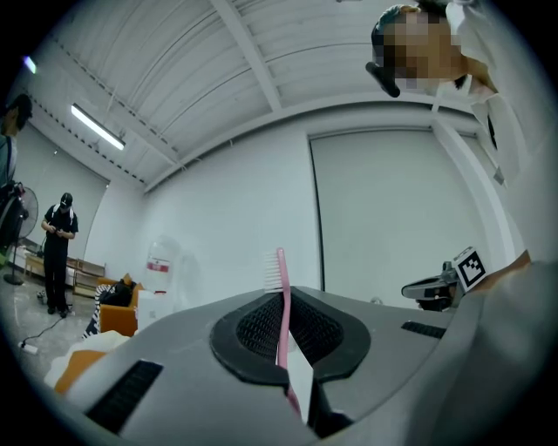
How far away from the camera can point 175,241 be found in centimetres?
98.3

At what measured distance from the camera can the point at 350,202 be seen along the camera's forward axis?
0.93 m

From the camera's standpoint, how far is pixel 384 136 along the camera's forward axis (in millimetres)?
1017

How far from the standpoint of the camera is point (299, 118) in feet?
4.11

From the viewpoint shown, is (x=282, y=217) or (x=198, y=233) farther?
(x=198, y=233)

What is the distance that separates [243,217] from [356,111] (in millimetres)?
1548

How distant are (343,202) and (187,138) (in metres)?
2.25

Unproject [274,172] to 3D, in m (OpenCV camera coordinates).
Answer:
(-0.061, -0.418, 1.065)

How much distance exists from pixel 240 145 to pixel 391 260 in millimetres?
1872

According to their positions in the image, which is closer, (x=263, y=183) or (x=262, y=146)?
(x=263, y=183)

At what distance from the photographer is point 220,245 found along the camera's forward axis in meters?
0.98

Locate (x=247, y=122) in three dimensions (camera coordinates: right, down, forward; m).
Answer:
(-0.383, -1.122, 1.239)

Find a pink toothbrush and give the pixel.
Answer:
[285, 314]

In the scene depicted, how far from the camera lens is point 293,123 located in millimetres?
1275

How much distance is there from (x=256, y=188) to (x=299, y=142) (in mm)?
599

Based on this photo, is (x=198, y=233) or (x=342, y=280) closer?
(x=342, y=280)

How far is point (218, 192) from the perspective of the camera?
1.24 m

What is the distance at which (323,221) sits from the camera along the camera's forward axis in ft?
3.10
